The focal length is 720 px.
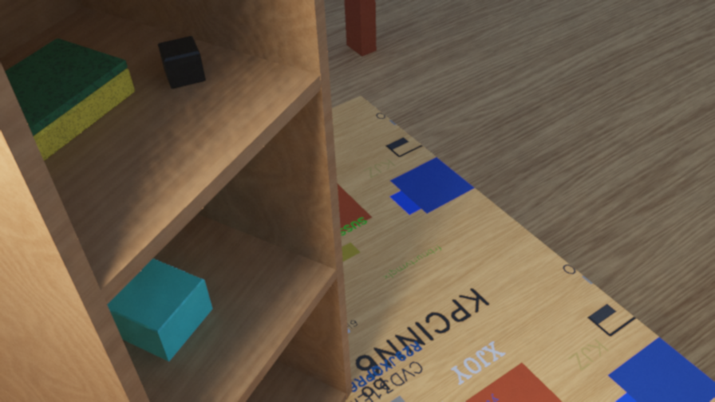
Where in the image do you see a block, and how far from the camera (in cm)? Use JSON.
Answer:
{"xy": [182, 61], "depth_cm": 47.3}

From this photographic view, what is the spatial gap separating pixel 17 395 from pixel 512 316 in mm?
537

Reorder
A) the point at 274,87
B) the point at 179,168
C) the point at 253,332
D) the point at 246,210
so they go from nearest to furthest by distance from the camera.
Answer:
the point at 179,168 → the point at 274,87 → the point at 253,332 → the point at 246,210

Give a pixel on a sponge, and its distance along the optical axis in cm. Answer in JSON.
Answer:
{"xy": [67, 91], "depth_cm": 44.2}

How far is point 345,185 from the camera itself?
102.6 cm

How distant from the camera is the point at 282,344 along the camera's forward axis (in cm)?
58.1

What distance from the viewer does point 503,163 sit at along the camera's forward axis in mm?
2366

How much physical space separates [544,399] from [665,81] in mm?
2219

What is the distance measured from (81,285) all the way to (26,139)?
8.6cm

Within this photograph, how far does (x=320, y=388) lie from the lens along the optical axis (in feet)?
2.543

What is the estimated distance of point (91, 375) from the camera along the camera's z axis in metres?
0.417

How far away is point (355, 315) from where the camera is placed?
2.817 ft

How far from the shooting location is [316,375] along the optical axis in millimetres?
777

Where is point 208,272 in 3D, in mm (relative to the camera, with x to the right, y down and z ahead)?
(-131, 63, 633)

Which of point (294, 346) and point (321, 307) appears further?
point (294, 346)

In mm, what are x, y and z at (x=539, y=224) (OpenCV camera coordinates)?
(545, 71, 2161)

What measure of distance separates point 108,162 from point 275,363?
1.395 ft

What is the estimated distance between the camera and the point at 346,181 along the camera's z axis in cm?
103.2
